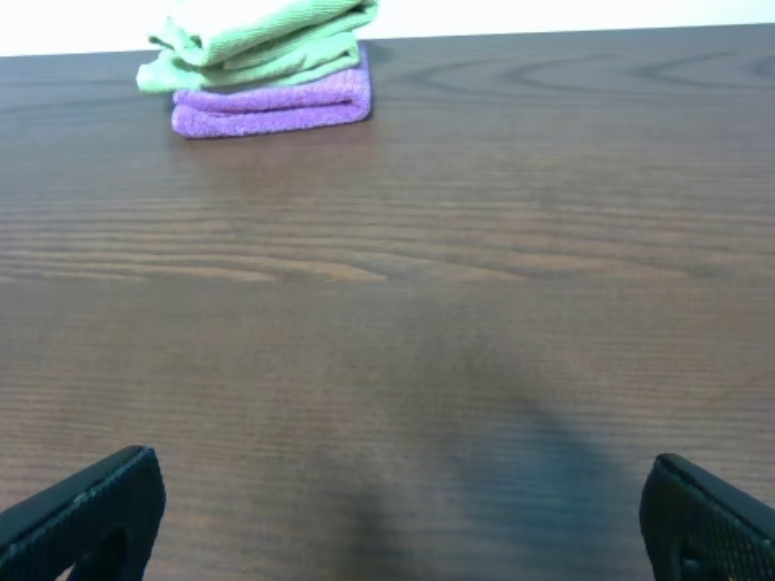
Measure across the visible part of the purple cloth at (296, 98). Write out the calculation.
Physical size ≈ 15.4 cm
Opposite edges: (173, 128), (368, 82)
Size in pixels = sqrt((368 - 173)^2 + (128 - 82)^2) = 200 px
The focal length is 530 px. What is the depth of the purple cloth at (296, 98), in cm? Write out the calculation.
Depth = focal length * physical size / size in pixels = 530 * 15.4 / 200 = 40.8 cm
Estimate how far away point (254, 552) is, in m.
0.191
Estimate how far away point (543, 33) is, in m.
0.521
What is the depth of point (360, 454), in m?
0.216
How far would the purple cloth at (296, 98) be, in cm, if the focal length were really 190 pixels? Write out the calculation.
Depth = focal length * physical size / size in pixels = 190 * 15.4 / 200 = 14.6 cm
